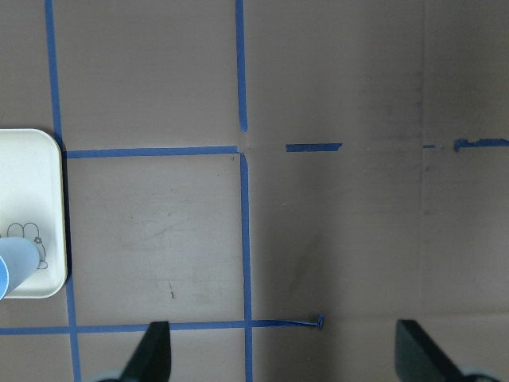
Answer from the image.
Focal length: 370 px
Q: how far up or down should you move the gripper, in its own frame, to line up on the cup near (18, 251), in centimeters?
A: 4.4 cm down
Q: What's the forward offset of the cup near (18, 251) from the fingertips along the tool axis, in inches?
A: Around 11.2 in
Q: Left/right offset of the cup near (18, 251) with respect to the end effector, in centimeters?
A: 30.3 cm to the left
